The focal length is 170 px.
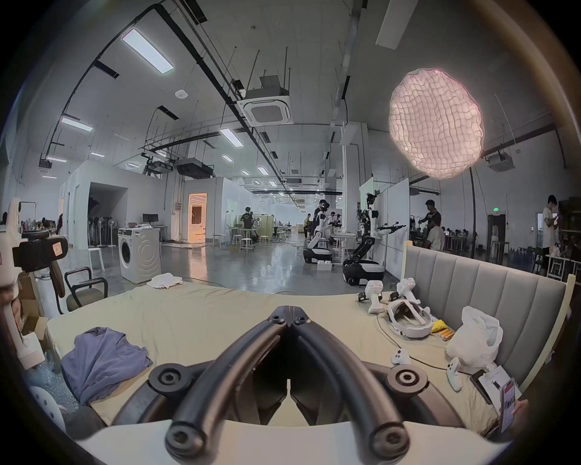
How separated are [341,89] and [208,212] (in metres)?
6.557

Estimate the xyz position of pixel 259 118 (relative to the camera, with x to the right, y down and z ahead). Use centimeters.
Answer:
(-66.5, -241.7, 310.1)

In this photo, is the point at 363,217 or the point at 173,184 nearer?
the point at 363,217

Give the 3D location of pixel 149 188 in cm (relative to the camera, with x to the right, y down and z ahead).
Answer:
(-600.2, -188.6, 549.9)

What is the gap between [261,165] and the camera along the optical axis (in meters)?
7.398

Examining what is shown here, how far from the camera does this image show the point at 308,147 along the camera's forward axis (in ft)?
24.194

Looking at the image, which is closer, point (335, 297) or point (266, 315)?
point (266, 315)

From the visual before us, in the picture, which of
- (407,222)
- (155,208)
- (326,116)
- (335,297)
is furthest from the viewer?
(155,208)

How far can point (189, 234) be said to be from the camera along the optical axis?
6.746 m

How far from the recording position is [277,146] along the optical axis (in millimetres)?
7467

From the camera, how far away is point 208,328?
2.093 ft

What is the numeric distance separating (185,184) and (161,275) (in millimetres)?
7317

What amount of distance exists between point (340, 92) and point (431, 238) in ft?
12.814

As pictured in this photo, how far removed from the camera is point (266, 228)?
7.067 m

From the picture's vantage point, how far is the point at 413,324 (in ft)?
1.846

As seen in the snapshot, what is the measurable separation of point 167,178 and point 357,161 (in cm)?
800.6

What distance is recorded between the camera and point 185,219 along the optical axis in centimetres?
675.9

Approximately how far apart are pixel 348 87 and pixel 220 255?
6.298m

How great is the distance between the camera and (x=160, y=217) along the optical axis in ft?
20.281

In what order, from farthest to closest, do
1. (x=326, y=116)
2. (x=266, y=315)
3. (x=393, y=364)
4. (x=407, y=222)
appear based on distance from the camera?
(x=326, y=116), (x=407, y=222), (x=266, y=315), (x=393, y=364)

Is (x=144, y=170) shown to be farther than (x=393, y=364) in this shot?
Yes

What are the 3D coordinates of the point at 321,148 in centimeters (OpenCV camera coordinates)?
(142.8, -393.0, 730.8)

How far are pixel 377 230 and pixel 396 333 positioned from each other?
2157mm
